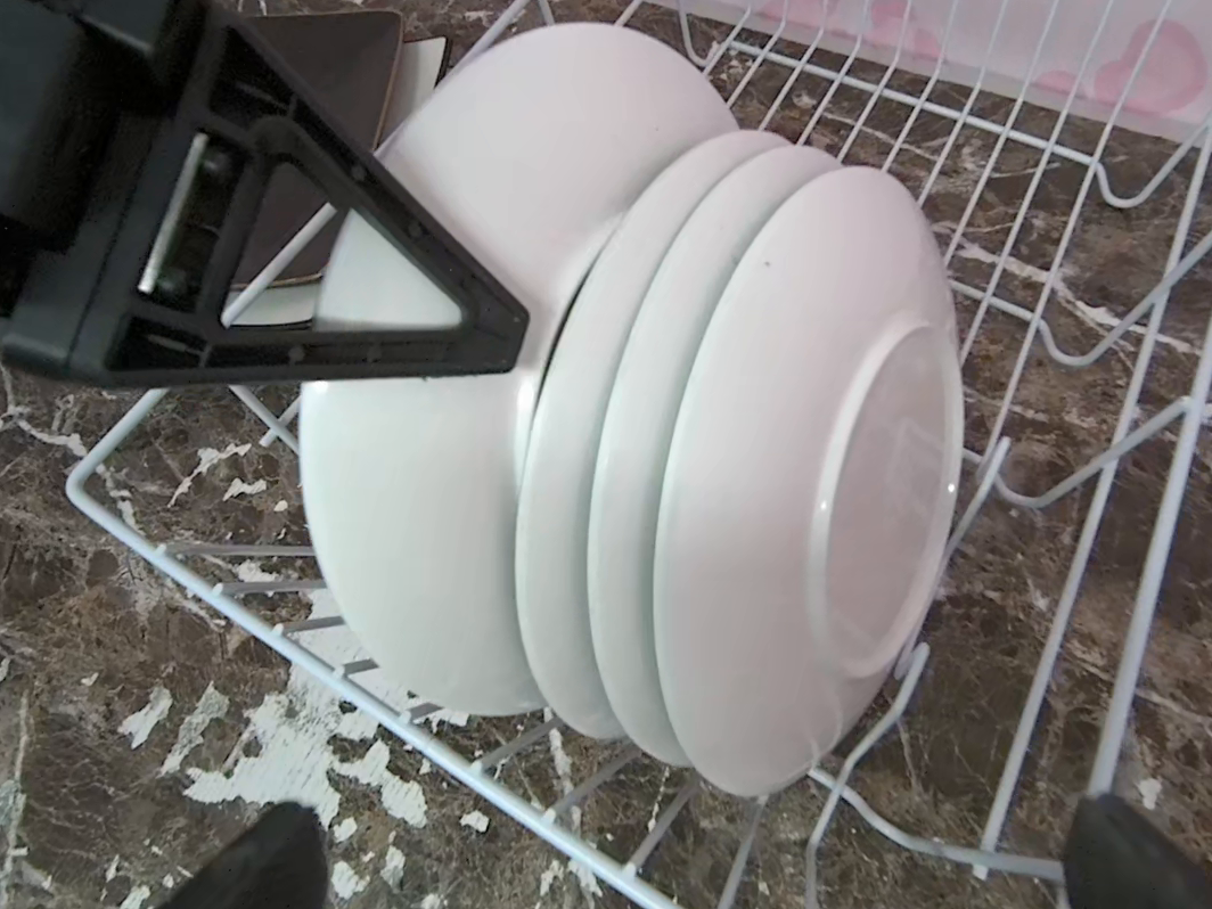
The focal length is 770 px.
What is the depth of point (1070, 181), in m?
0.446
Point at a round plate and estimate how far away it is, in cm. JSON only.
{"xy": [812, 472], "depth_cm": 20.9}
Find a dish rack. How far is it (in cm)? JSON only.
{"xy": [941, 21], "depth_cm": 49.6}
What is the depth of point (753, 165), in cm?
21.7
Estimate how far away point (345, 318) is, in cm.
16.7
